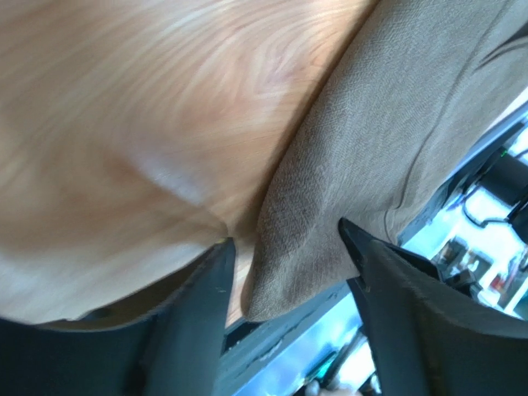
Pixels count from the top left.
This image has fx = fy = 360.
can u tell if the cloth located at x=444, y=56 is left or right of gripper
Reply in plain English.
It's right for the cloth located at x=444, y=56.
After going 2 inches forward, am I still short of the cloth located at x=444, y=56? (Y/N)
Y
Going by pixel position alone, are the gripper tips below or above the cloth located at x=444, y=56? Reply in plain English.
The gripper tips appear below the cloth located at x=444, y=56 in the 2D image.
